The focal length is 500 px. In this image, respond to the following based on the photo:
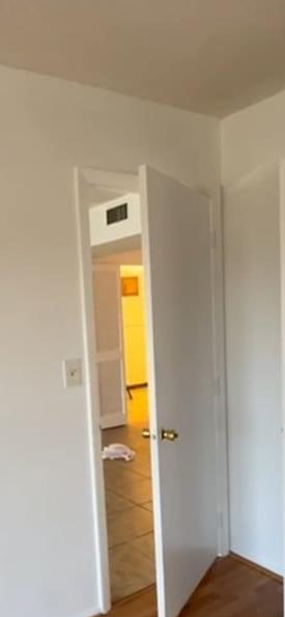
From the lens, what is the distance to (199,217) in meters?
2.49

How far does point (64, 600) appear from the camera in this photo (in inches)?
82.0

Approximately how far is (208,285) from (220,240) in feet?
0.89

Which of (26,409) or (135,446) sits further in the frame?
(135,446)

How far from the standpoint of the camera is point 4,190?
6.47ft

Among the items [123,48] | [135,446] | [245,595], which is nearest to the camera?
[123,48]

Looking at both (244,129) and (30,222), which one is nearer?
(30,222)

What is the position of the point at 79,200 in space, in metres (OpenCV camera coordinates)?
(-0.27, -0.44, 2.16)

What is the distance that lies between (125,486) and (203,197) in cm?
237

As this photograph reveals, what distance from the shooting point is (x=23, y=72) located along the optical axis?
80.2 inches

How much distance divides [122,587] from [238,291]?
1.62 meters

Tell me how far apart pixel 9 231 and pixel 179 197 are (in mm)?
750

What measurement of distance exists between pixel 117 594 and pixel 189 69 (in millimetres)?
2378

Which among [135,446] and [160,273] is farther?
[135,446]

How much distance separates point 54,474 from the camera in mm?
2066

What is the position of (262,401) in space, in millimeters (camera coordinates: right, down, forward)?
(599, 472, 2498)

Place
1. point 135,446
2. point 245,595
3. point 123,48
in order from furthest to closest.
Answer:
point 135,446 → point 245,595 → point 123,48

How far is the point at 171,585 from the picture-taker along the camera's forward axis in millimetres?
2030

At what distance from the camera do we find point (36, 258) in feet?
6.69

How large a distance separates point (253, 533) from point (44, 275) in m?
1.73

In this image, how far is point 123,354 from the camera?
19.2ft

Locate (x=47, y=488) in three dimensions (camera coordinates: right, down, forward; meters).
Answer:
(-0.40, 0.77, 2.04)

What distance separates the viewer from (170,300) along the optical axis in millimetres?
2144
